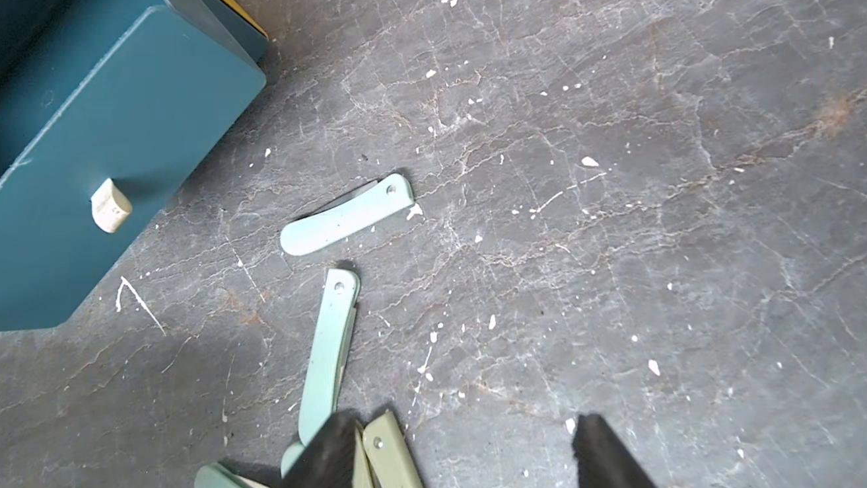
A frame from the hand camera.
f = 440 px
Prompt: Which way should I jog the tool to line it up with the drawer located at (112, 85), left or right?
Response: Left!

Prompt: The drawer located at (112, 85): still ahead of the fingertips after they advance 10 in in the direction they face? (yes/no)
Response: no

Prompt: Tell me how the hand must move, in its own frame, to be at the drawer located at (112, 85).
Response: Left by 6.1 in, up by 1.4 in, forward by 4.9 in

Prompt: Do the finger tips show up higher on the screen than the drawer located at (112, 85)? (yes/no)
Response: No

